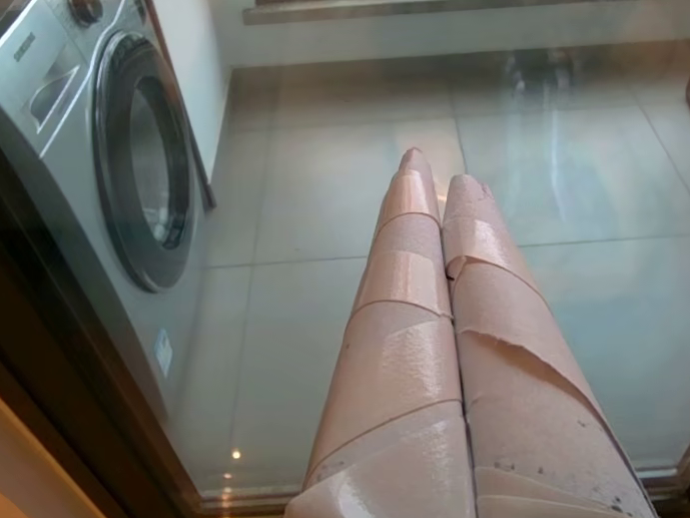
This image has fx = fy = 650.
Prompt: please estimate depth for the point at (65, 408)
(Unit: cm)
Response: about 62.0 cm

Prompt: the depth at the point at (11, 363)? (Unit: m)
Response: about 0.563 m

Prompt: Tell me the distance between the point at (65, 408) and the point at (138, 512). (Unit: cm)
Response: about 24.2 cm

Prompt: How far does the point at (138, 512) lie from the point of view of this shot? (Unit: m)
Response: about 0.796 m

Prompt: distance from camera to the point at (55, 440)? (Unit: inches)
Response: about 25.8 in

